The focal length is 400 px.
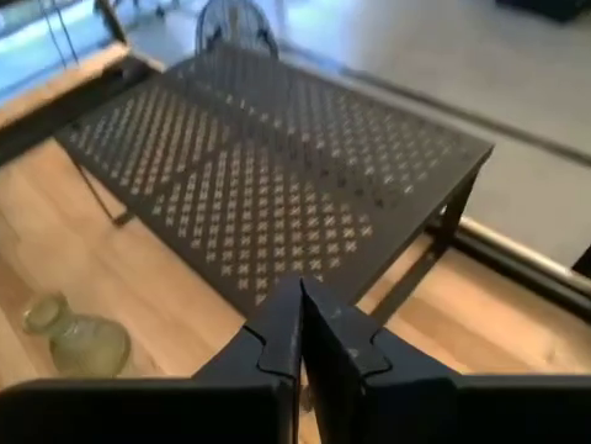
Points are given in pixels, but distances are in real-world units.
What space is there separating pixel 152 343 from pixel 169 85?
0.829 feet

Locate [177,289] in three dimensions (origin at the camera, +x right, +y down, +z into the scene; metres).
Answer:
(-0.121, 0.069, 0.405)

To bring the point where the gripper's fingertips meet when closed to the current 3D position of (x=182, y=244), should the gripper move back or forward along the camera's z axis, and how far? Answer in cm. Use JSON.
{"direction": "forward", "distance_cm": 15.7}

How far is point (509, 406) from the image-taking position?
37 millimetres

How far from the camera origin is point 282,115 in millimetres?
346

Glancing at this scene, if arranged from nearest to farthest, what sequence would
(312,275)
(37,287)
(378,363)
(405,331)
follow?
1. (378,363)
2. (312,275)
3. (405,331)
4. (37,287)

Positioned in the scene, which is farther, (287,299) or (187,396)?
(287,299)

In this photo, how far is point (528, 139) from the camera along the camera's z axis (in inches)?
65.84

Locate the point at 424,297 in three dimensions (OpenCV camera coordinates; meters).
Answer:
(0.117, 0.070, 0.378)

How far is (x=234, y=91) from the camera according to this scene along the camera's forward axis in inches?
14.76

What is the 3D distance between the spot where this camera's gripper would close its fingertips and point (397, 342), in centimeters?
4.2

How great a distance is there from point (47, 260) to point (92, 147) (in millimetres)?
182

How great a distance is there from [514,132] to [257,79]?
1.63 metres

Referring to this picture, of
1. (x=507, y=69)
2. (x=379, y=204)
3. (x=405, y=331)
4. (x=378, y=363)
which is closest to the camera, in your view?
(x=378, y=363)

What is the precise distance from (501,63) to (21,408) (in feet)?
7.75

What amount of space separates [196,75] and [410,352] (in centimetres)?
39.1

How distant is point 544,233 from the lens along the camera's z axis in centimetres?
137.6

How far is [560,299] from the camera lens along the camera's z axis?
14.21 inches

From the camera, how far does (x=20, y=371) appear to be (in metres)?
0.36

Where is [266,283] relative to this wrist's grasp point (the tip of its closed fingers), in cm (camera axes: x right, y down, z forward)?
(-2.1, 1.8, 13.3)

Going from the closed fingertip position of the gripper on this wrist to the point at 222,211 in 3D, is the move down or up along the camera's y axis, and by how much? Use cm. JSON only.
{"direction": "up", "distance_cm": 2.6}

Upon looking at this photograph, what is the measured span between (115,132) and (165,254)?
143 millimetres

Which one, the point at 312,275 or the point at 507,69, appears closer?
the point at 312,275

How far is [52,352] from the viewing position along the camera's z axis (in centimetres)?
32.8

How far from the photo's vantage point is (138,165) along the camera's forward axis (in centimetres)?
32.3

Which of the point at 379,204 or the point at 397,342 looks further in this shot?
the point at 379,204

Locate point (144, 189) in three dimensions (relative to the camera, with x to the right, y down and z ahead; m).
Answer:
(-0.118, -0.025, 0.305)
